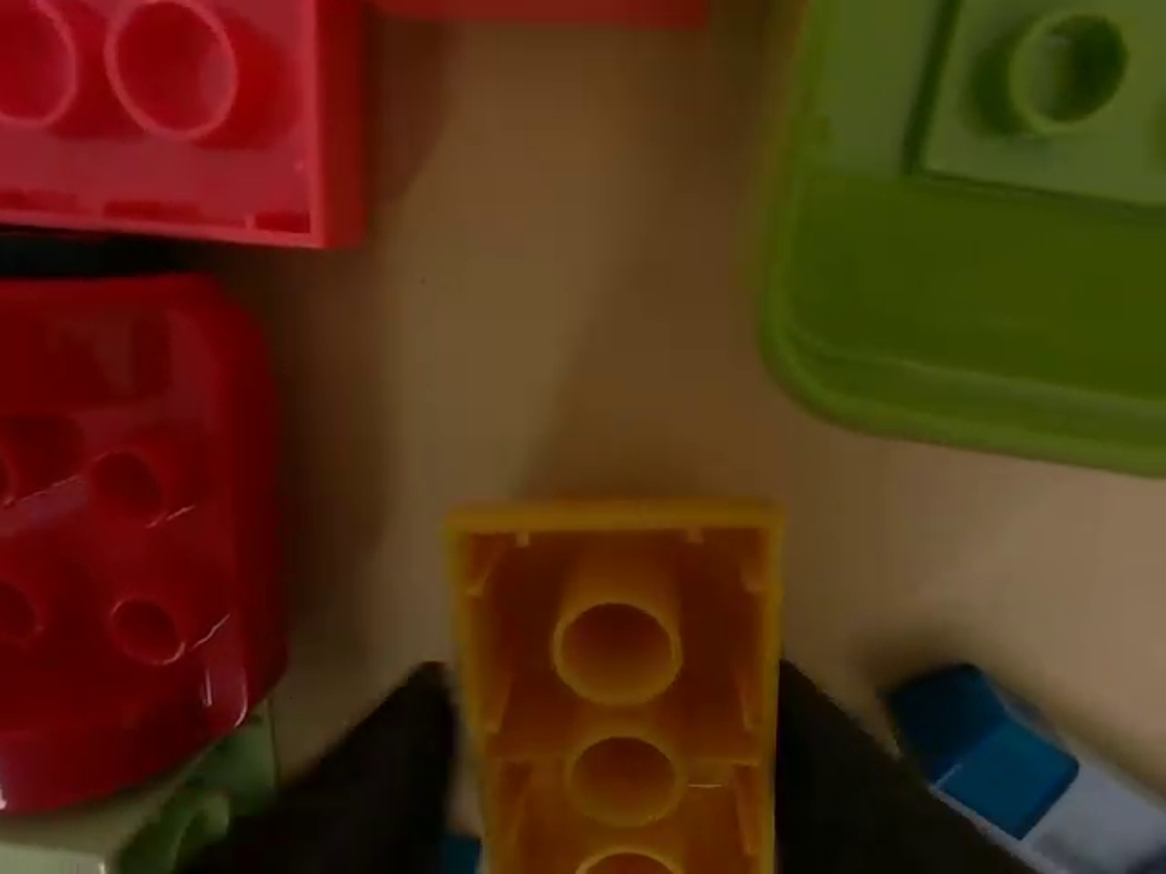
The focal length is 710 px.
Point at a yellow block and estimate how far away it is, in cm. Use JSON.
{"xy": [623, 712], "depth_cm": 7.7}
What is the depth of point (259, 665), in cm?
8.3
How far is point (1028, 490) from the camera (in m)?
0.089
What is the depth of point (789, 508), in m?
0.091
